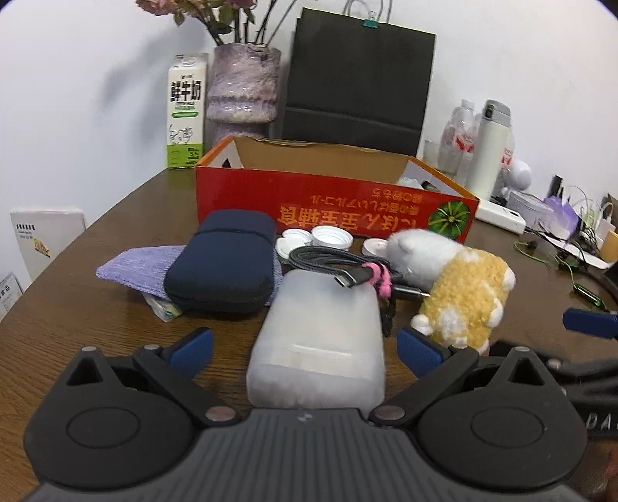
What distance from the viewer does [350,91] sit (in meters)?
0.44

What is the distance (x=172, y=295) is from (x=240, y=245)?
2.50 inches

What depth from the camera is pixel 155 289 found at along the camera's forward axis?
16.9cm

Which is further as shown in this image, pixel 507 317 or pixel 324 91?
pixel 324 91

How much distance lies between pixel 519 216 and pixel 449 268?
1.305ft

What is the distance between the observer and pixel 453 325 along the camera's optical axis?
0.519ft

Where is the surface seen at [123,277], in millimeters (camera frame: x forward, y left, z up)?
(164, 122, -13)

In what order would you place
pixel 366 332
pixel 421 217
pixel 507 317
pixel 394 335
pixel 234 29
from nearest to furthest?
pixel 366 332 < pixel 394 335 < pixel 507 317 < pixel 421 217 < pixel 234 29

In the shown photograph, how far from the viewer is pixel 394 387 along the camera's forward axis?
158 mm

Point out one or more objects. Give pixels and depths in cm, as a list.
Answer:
- box [332, 201]: 28.8 cm
- pack [321, 340]: 13.0 cm

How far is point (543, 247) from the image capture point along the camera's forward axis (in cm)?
40.8

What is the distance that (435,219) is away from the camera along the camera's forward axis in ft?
1.01

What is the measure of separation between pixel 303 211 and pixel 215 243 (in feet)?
0.38

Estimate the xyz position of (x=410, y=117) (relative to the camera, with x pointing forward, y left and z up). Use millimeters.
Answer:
(457, -190, 256)

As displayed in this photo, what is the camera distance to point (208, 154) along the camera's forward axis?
0.30 metres

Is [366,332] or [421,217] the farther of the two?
[421,217]

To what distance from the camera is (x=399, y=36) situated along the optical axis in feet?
1.26

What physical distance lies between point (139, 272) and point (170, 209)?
0.19 m
